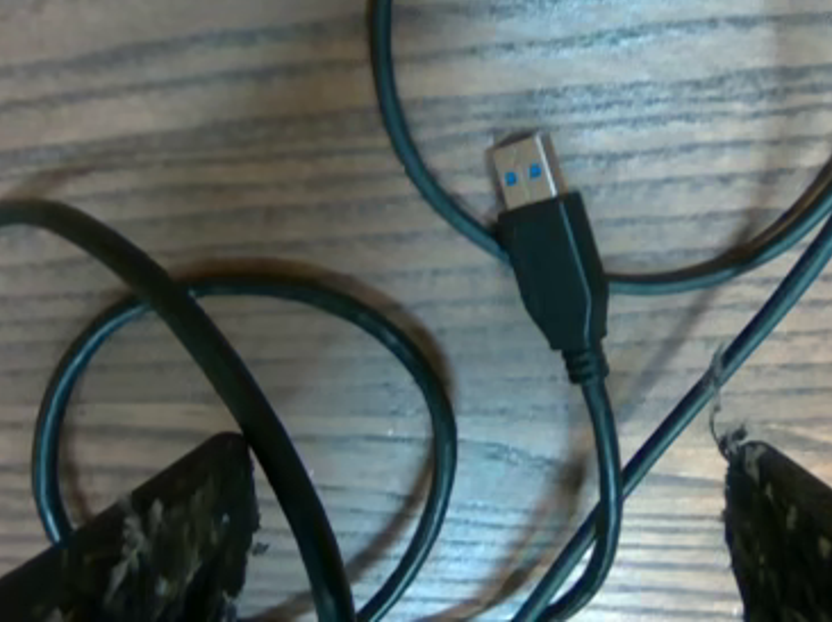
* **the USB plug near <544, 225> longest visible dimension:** 5 centimeters
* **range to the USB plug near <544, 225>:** 14 centimeters
